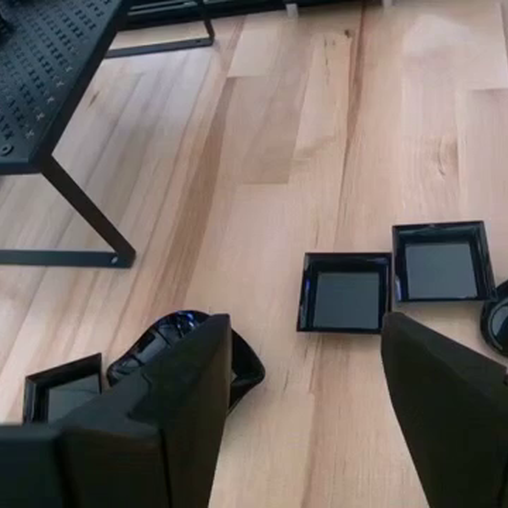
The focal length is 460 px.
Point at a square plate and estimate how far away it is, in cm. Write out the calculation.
Pixel: (442, 260)
Opposite edges: (393, 263), (489, 260)
Size in the image = √((489 − 393)² + (263 − 260)²) = 96 px
Actual size ≈ 6.2 cm
Distance = focal length × actual size ÷ size in the image = 460 × 6.2 ÷ 96 = 29.7 cm
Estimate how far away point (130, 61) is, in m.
0.566
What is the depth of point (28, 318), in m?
0.387
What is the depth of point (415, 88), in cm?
42.3
